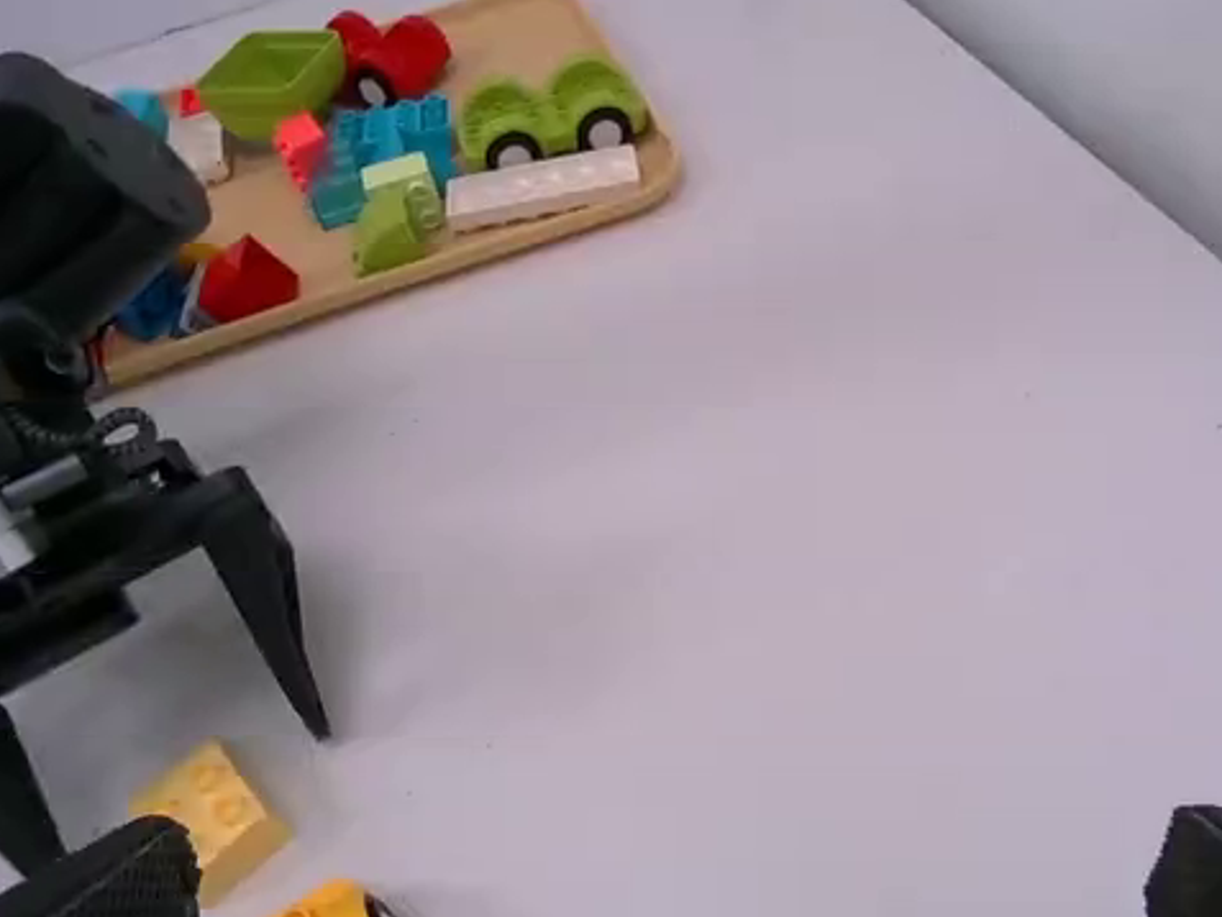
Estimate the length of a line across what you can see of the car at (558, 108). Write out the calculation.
True size ≈ 9.5 cm
Edges: (459, 127), (638, 93)
Size in pixels = √((638 - 459)² + (127 - 93)²) = 182 px
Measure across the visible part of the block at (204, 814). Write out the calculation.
True size ≈ 4.0 cm
Edges: (170, 771), (250, 871)
Size in pixels = √((250 - 170)² + (871 - 771)²) = 128 px
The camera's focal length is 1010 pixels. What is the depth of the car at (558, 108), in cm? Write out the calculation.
Depth = focal length · true size / size in pixels = 1010 · 9.5 / 182 = 52.7 cm
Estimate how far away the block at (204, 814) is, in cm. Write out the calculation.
Depth = focal length · true size / size in pixels = 1010 · 4.0 / 128 = 31.6 cm
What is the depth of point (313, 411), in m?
0.435
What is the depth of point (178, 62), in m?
0.680
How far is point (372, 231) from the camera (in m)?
0.462
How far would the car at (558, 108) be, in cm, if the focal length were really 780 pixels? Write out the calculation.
Depth = focal length · true size / size in pixels = 780 · 9.5 / 182 = 40.7 cm
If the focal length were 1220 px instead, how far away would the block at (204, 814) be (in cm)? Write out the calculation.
Depth = focal length · true size / size in pixels = 1220 · 4.0 / 128 = 38.1 cm
